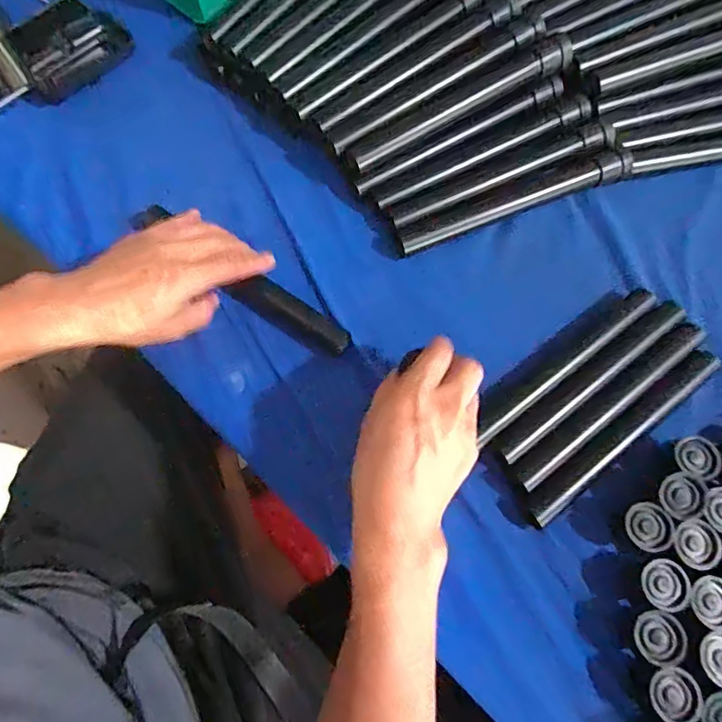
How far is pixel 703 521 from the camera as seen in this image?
0.376 m

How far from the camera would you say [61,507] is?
0.454 meters

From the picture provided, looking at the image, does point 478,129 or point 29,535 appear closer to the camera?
point 29,535

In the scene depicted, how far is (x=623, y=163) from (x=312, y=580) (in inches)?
21.61

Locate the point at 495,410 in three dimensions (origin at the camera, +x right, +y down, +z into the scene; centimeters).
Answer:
(11.3, 4.2, 41.8)

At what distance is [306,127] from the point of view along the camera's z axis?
47.7cm

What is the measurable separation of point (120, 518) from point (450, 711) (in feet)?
1.186

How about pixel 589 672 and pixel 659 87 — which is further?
pixel 659 87

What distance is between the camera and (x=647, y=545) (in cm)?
37.2

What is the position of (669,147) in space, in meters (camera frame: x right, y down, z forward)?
(0.312, -0.216, 0.508)

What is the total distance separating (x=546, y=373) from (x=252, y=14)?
17.99 inches

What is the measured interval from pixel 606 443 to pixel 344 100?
0.393 m

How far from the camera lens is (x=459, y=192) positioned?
1.573ft

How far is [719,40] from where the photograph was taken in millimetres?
516

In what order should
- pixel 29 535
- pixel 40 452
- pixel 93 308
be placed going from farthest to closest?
pixel 40 452
pixel 29 535
pixel 93 308

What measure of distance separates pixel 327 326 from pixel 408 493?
0.184 meters

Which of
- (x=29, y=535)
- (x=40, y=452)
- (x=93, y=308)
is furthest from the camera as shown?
(x=40, y=452)

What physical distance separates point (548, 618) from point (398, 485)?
186 millimetres

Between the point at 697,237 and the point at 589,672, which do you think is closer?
the point at 589,672

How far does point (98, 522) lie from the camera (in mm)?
454

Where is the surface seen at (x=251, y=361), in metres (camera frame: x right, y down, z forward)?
(-0.097, 0.000, 0.433)

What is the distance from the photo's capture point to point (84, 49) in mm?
512

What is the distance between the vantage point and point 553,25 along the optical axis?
1.676 feet
